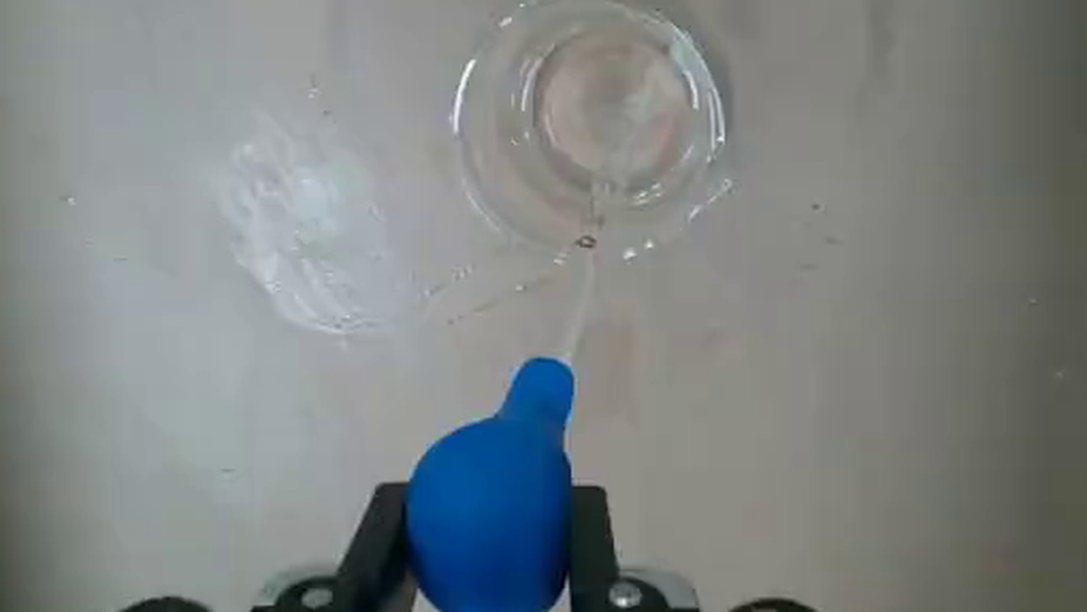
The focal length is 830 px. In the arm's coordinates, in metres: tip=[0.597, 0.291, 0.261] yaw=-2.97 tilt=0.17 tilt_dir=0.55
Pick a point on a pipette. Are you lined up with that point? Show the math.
Pipette: at (491, 525)
Going straight down, the gripper lands at: (494, 523)
Gap right in the image ≈ 0.004 m
Gap up in the image ≈ 0.012 m
Image right, in the arm's axes = (cos(yaw), sin(yaw)) = (cos(-2.97), sin(-2.97)) = (-0.985, -0.171)
Image up, in the arm's axes = (-sin(yaw), cos(yaw)) = (0.171, -0.985)
Move = gap right × image right + gap up × image up = 0.004 × (-0.985, -0.171) + 0.012 × (0.171, -0.985) = (-0.002, -0.013) m
Goal = tip + move = (0.597, 0.291) + (-0.002, -0.013) = (0.595, 0.278) m
Distance to move = √((-0.002)² + (-0.013)²) = 0.013 m
Lined up (within 0.02 m)? 0.013 < 0.02, so yes
